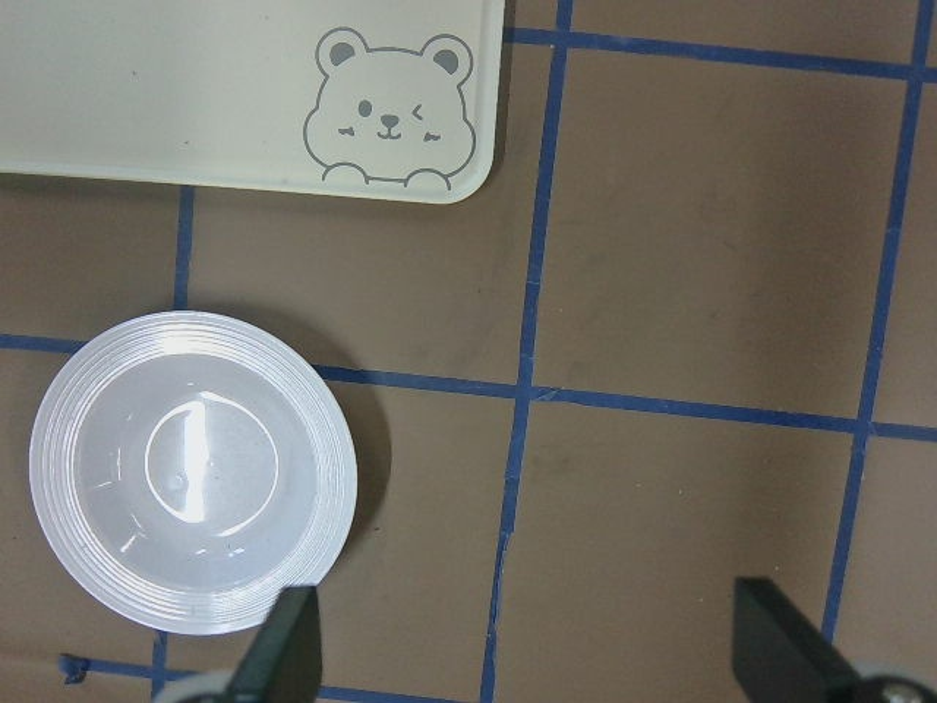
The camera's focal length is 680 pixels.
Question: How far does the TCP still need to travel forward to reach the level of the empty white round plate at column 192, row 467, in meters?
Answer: 0.319 meters

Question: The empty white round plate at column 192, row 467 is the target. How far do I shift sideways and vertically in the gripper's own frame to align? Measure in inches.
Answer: 8.3 inches to the left, then 2.4 inches down

